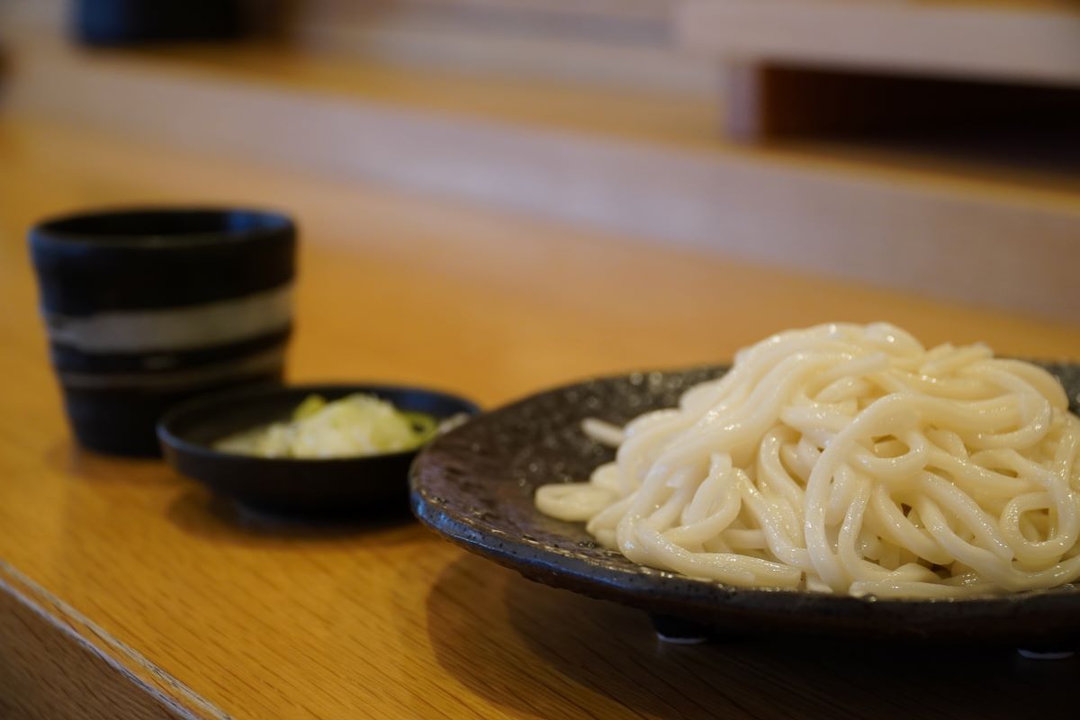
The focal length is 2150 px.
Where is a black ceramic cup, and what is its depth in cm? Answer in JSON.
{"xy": [160, 312], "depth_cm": 67.7}
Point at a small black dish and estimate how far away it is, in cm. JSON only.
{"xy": [292, 472], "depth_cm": 61.3}
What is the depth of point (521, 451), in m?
0.614
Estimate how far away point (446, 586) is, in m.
0.589
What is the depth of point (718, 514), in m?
0.540
